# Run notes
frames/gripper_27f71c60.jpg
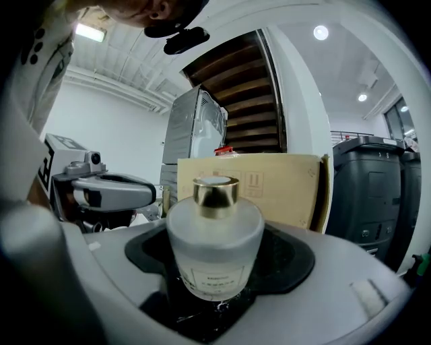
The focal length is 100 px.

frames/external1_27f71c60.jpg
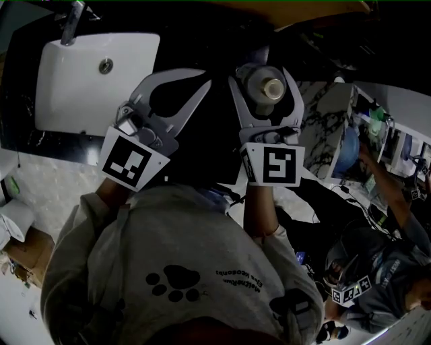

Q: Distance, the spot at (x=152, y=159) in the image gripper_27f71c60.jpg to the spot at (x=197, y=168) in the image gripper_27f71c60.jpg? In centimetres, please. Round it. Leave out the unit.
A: 243
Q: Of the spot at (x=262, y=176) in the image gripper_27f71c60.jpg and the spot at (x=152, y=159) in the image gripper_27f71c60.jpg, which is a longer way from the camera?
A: spot at (x=152, y=159) in the image gripper_27f71c60.jpg
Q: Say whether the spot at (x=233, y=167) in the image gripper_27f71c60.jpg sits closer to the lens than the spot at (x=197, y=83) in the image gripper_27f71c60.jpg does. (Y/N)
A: Y
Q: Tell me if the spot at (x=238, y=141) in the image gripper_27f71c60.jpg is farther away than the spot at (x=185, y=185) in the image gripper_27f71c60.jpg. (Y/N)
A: Y
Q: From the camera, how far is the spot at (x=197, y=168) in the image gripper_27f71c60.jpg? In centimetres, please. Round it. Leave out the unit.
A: 37
